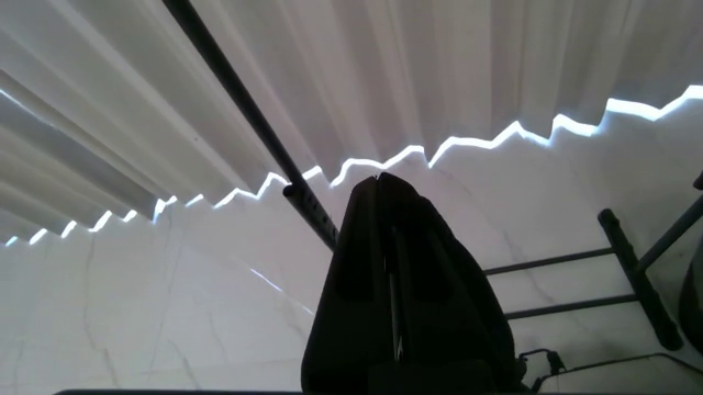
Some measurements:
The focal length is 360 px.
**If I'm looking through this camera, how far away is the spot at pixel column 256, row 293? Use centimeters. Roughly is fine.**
Depth: 130cm.

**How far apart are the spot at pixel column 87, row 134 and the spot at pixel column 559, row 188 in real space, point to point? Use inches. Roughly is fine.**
Just about 66in.

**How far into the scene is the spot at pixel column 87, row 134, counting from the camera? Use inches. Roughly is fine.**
It's roughly 51in from the lens.

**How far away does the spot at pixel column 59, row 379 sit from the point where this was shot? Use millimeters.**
I'd say 1332mm.

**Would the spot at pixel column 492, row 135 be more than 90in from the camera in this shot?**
No

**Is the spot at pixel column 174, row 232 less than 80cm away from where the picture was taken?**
No

